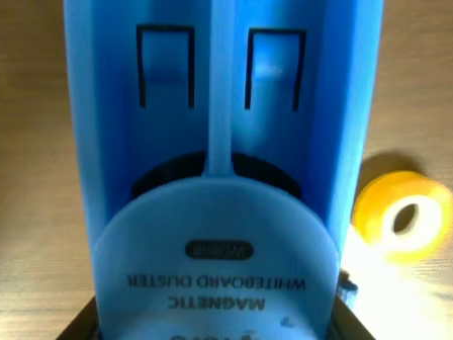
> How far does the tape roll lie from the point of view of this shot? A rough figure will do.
0.19 meters
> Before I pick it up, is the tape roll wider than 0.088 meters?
no
